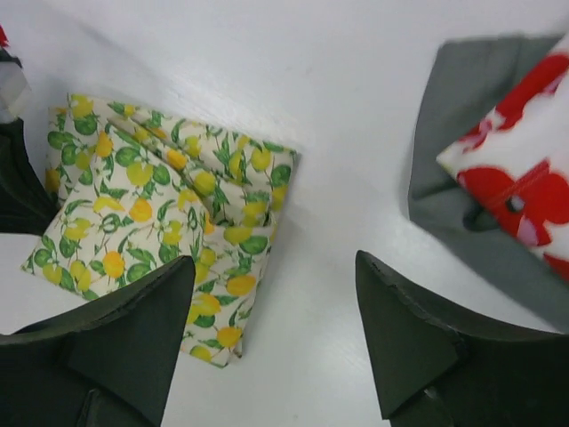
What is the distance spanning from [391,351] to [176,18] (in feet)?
1.107

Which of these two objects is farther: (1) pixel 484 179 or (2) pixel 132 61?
(2) pixel 132 61

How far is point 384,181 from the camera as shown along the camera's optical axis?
295 millimetres

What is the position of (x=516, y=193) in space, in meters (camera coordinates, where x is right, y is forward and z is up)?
(0.147, 0.222, 0.014)

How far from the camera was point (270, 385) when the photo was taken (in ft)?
1.060

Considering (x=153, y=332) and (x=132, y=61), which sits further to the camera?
(x=132, y=61)

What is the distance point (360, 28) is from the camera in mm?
290

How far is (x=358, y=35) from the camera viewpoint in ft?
0.953

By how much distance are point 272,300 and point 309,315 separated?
36mm

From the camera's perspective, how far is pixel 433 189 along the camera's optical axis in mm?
277

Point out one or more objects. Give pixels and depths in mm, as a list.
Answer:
- red-print skirt (524, 151): 221 mm
- grey skirt (453, 116): 276 mm

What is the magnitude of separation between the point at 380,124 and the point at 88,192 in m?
0.262

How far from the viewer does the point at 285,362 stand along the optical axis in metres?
0.319

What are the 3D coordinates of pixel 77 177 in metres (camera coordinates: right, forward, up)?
(-0.191, 0.320, 0.036)

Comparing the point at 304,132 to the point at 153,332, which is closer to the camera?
the point at 153,332

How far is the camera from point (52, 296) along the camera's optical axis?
362 mm

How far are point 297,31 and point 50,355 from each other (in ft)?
1.002

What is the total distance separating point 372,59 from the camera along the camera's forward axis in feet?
0.951
